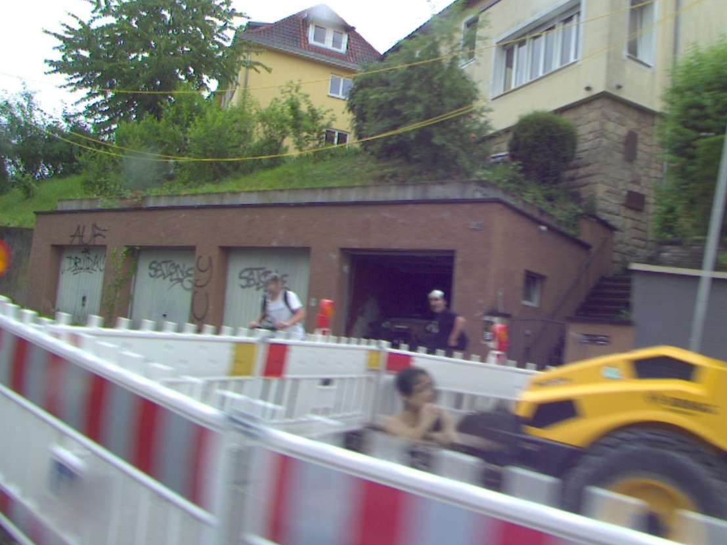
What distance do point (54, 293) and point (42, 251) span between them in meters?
1.04

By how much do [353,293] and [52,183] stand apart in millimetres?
15854

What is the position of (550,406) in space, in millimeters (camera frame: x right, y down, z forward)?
(1417, 973, 4751)

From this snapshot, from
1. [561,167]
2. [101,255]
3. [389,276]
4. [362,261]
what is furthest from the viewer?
[101,255]

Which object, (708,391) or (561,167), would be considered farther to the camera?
(561,167)

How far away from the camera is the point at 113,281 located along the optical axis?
48.9 feet

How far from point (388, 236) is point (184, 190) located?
7.47 metres

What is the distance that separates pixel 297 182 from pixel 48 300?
7109 mm

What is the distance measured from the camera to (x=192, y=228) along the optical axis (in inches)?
532

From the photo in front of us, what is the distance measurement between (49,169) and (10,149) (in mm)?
2812

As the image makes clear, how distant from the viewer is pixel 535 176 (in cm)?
1424

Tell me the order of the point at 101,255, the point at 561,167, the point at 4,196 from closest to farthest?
the point at 561,167
the point at 101,255
the point at 4,196

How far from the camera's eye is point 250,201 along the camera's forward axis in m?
13.4

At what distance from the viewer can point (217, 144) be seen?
16.3 m

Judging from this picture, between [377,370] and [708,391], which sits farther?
[377,370]

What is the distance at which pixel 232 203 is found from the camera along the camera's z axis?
540 inches

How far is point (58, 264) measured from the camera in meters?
16.6

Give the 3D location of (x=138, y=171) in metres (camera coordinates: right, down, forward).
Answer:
(-5.60, -2.43, 17.40)

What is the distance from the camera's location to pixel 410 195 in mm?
11181

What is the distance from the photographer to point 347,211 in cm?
1136

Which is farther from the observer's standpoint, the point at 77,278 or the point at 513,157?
the point at 77,278

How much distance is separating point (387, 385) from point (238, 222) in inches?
251

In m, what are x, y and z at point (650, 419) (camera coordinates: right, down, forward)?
(1.96, 0.97, 4.20)
